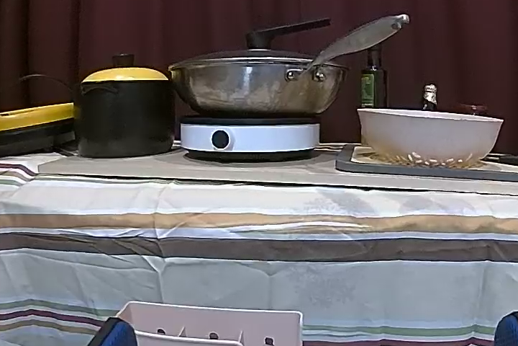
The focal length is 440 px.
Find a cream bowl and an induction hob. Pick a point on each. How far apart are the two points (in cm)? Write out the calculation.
Cream bowl: pixel (429, 138), depth ≈ 60.2 cm
Induction hob: pixel (250, 138), depth ≈ 67.9 cm
Offset across the image ≈ 26.1 cm
Depth offset = 67.9 - 60.2 = 7.7 cm
Straight-line distance = √(offset across the image² + depth offset²) = √(26.1² + 7.7²) = 27.2 cm
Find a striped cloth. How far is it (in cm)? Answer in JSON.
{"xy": [267, 254], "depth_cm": 57.5}
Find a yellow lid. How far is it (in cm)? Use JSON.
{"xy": [124, 74], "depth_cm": 74.6}
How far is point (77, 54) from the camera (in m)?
1.095
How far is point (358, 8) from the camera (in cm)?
99.8
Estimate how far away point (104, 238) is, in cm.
60.3
